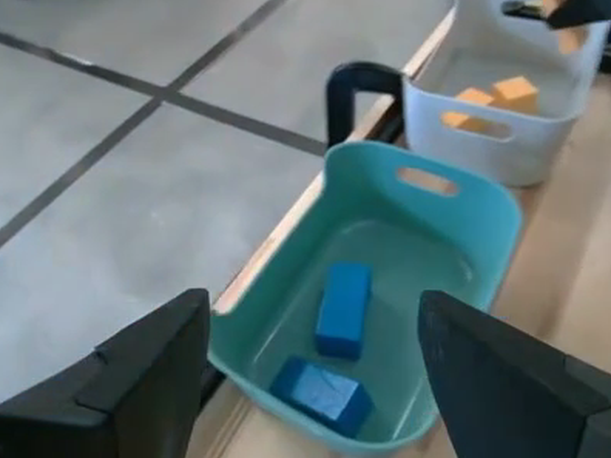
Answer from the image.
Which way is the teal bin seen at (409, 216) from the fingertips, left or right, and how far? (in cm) right 9.3 centimeters
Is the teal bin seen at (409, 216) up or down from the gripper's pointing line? down
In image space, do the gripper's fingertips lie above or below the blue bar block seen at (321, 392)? above
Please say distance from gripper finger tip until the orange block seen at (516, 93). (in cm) about 42.4 centimeters
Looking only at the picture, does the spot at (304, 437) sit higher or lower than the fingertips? lower
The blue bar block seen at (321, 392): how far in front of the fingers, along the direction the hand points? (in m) about 0.167 meters
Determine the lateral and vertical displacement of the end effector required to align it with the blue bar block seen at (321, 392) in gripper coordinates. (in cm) right 1.7 centimeters / down 15.1 centimeters
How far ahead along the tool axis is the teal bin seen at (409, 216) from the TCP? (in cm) about 27.9 centimeters
